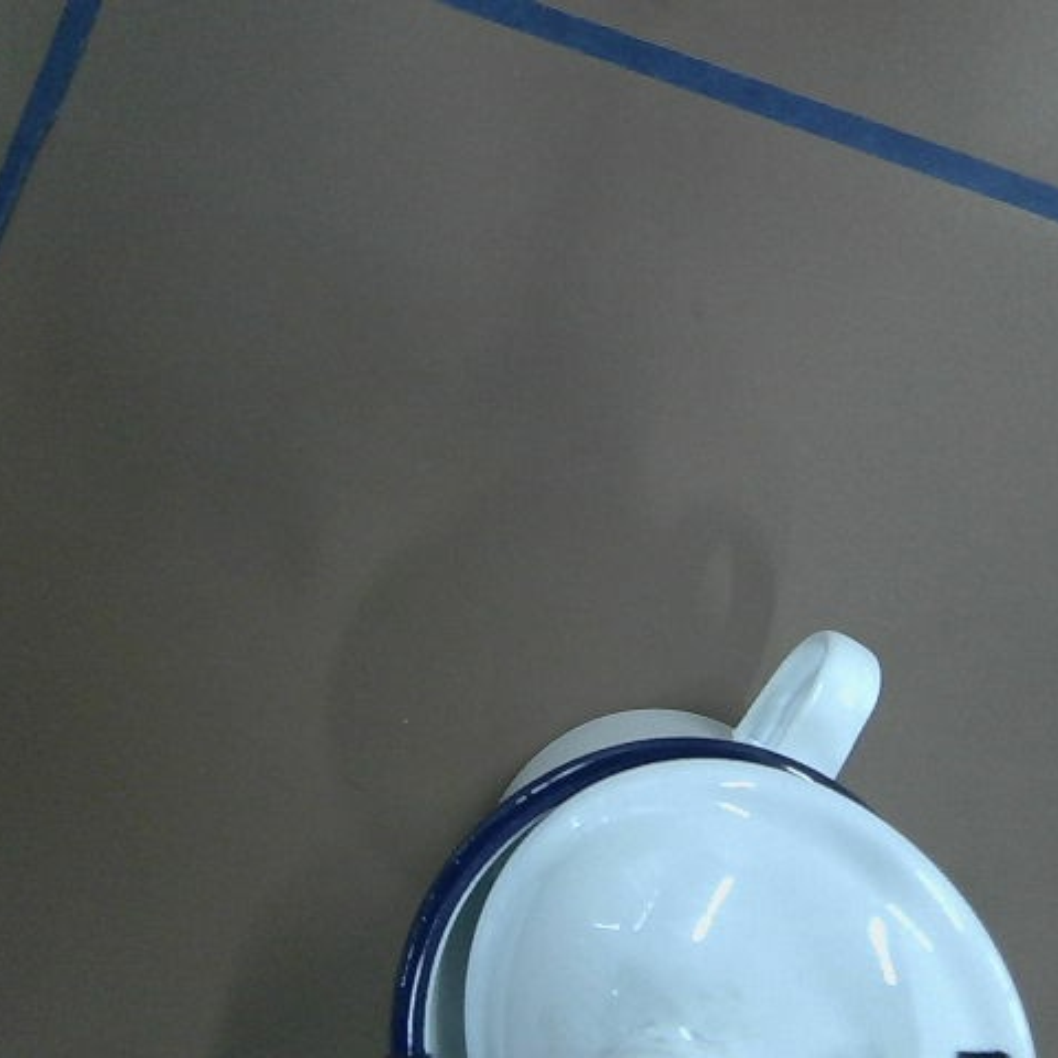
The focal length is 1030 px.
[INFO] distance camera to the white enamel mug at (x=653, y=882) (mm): 202
